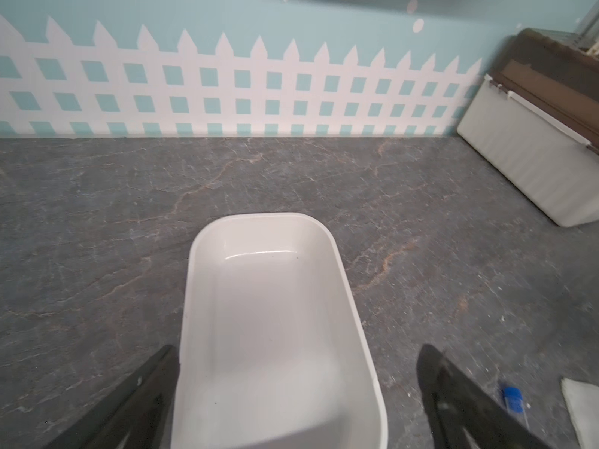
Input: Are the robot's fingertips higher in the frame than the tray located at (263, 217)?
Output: No.
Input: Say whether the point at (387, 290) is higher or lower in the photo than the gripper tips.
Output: Higher.
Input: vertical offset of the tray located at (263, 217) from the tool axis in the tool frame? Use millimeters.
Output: Down: 49 mm.
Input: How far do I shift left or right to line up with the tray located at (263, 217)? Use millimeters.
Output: Left: 38 mm.
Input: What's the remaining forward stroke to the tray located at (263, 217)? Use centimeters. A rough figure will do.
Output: 21 cm.
